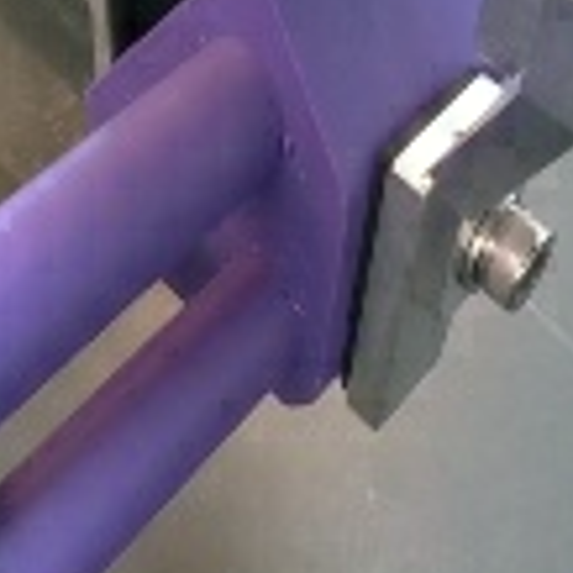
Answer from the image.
Please tell me the depth of the spot at (18, 228) as seen from the camera. Answer in centimetres.
=> approximately 9.4 centimeters
The spot at (365, 438) — depth? Answer in centimetres.
=> approximately 24.3 centimeters
Which one's nearer, the spot at (260, 423) or the spot at (375, 333)?
=> the spot at (375, 333)
Between the spot at (375, 333) and the spot at (270, 486), how far is it? Answer in centimetres.
=> approximately 11.6 centimeters
Depth of the spot at (233, 128) from the viewer? Answer in centimetres.
=> approximately 11.1 centimeters
